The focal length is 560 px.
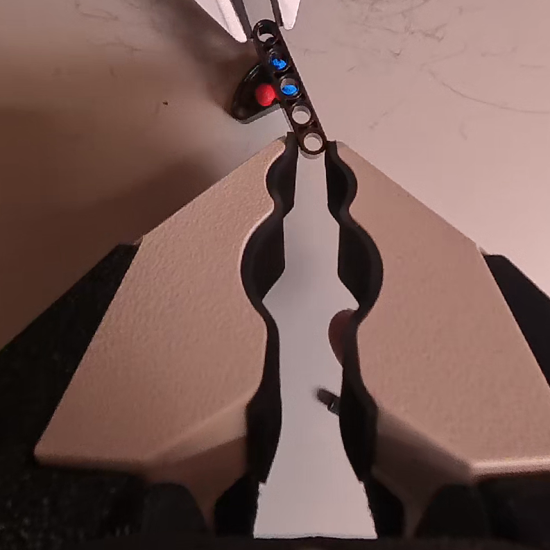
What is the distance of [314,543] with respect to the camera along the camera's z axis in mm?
57

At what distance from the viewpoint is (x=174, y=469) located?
69mm

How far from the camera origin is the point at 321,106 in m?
0.176

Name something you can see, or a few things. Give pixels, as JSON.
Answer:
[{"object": "red pin", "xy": [268, 95]}]

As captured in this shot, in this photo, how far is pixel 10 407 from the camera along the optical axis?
0.246 feet

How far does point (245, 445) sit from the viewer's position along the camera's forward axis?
0.075 m
